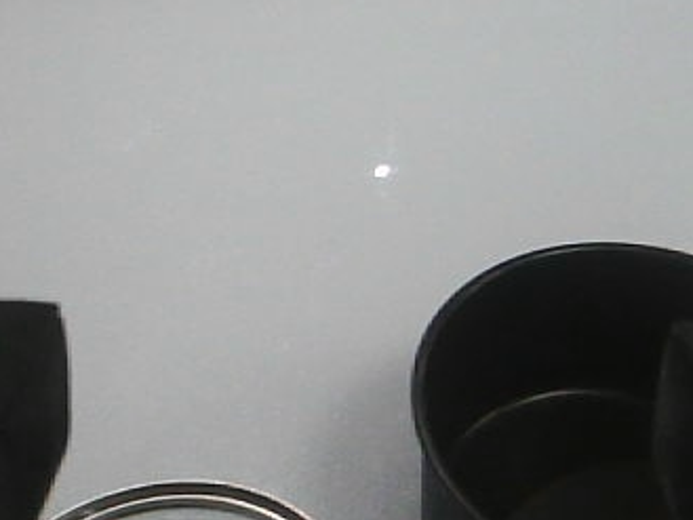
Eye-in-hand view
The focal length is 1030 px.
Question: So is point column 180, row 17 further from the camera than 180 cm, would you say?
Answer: no

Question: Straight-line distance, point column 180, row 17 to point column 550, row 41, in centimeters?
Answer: Around 29.0 cm, point to point.

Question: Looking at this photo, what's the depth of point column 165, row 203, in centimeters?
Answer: Looks like 62.9 cm.

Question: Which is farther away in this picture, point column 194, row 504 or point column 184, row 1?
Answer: Point column 184, row 1, by depth.

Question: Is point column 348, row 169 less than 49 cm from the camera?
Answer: no

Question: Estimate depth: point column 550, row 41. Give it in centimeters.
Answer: Close to 76.4 cm.

